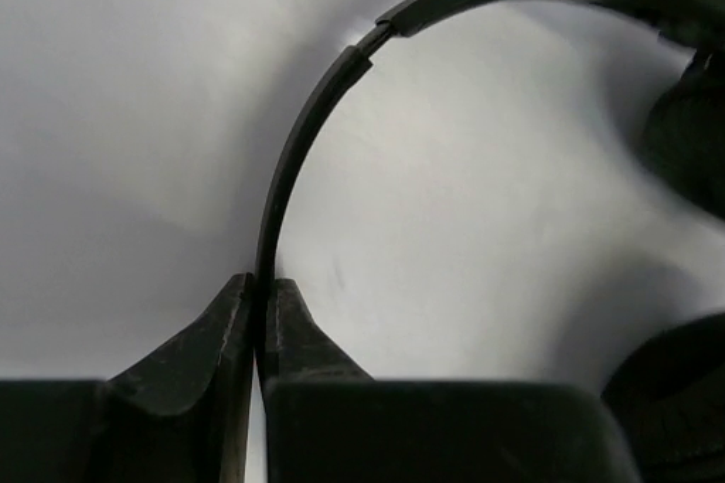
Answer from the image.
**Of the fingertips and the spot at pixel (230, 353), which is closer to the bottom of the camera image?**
the spot at pixel (230, 353)

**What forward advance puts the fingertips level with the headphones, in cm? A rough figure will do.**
approx. 2 cm

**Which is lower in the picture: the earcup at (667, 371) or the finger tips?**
the earcup at (667, 371)

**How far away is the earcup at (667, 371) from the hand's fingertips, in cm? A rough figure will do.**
approx. 13 cm

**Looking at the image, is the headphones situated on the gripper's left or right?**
right

